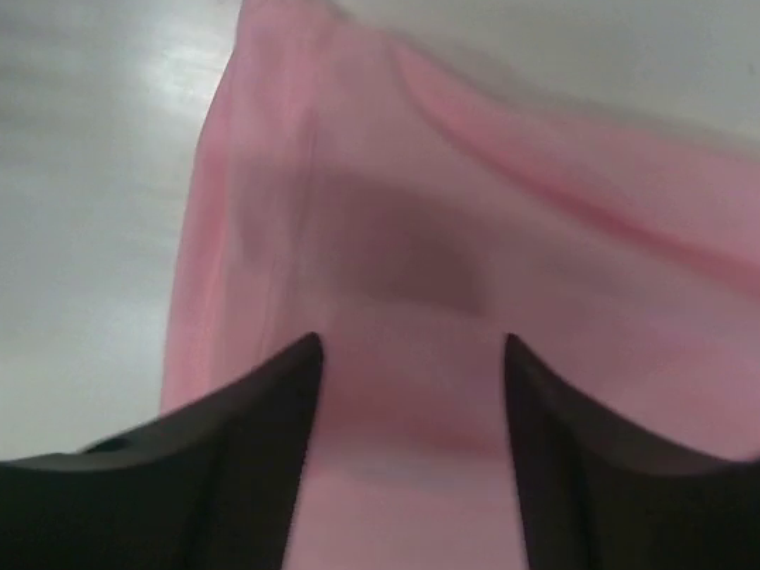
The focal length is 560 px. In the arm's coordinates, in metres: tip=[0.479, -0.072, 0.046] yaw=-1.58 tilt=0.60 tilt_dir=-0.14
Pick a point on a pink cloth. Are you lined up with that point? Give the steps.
Pink cloth: at (544, 219)
Going straight down, the gripper lands at: (405, 314)
Gap right in the picture ~ 0.042 m
Gap up in the picture ~ 0.029 m
Picture right, in the arm's axes = (cos(yaw), sin(yaw)) = (cos(-1.58), sin(-1.58)) = (-0.009, -1.000)
Picture up, in the arm's axes = (-sin(yaw), cos(yaw)) = (1.000, -0.009)
Move = gap right * picture right + gap up * picture up = 0.042 * (-0.009, -1.000) + 0.029 * (1.000, -0.009) = (0.029, -0.042) m
New position = tip + move = (0.479, -0.072) + (0.029, -0.042) = (0.508, -0.114) m
Distance to move = sqrt(0.029**2 + (-0.042)**2) = 0.051 m
Lined up (within 0.02 m)? 0.051 >= 0.02, so no
